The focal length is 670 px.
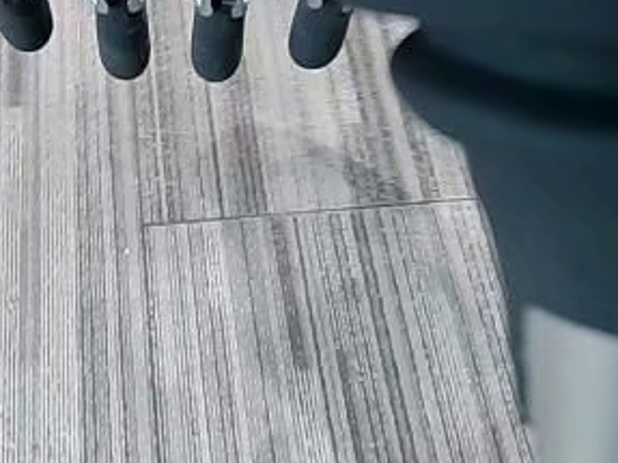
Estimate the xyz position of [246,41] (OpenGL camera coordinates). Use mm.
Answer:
(-57, 176, -609)

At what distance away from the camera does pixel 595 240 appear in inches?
2.79

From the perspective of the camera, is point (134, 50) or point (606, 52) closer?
point (606, 52)

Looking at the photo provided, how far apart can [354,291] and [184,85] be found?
0.758ft

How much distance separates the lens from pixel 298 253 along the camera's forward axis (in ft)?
1.818

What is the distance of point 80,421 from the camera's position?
0.485 m

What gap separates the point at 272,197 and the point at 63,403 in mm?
230

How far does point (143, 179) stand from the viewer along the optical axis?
0.551 metres

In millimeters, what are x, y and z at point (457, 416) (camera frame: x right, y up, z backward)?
(103, -132, -536)

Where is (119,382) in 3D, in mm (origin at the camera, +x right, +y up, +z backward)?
(-141, -112, -497)

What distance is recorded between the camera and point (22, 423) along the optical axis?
477mm

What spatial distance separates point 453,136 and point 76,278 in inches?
19.12

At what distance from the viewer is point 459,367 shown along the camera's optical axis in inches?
21.58

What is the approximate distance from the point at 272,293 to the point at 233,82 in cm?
19.4

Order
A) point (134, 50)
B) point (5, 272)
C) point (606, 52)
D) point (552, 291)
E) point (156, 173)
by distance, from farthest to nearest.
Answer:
point (156, 173) → point (5, 272) → point (134, 50) → point (552, 291) → point (606, 52)

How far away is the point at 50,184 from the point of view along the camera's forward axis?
0.536 metres

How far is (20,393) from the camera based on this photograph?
48.2 cm

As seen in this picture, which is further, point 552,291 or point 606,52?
point 552,291

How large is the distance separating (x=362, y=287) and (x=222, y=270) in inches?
4.36

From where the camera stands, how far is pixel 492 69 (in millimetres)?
67

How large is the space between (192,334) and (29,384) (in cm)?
12.7

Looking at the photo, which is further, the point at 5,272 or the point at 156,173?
the point at 156,173

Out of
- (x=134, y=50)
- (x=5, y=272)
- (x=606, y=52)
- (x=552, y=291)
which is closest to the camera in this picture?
(x=606, y=52)
